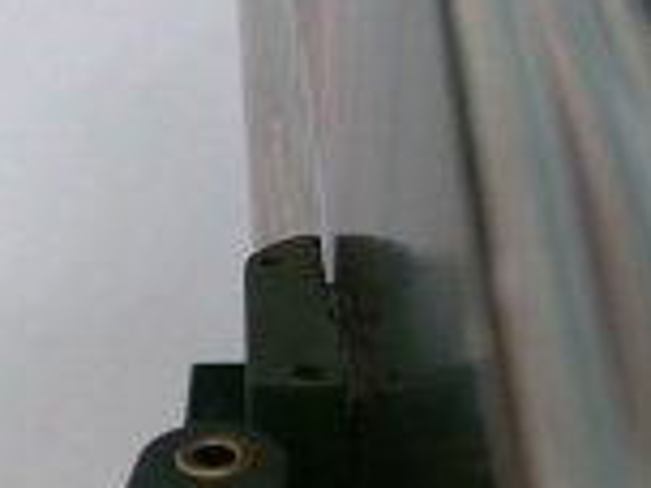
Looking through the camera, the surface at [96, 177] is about 42 centimeters away.
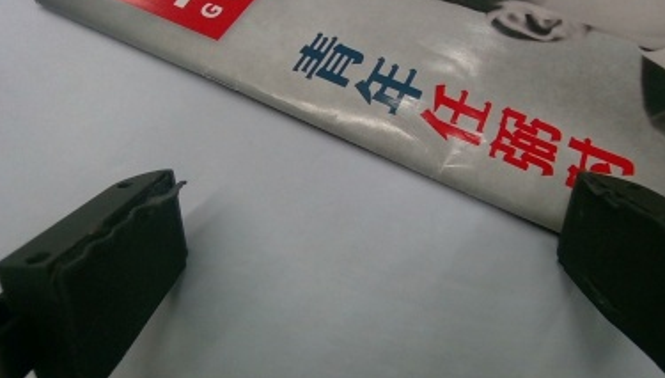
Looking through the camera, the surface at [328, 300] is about 9 centimeters away.
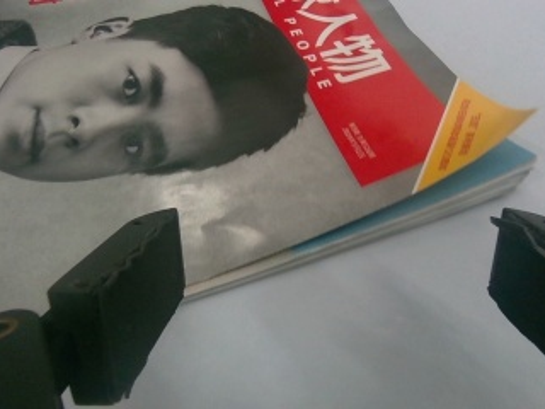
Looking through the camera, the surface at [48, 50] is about 19 centimeters away.
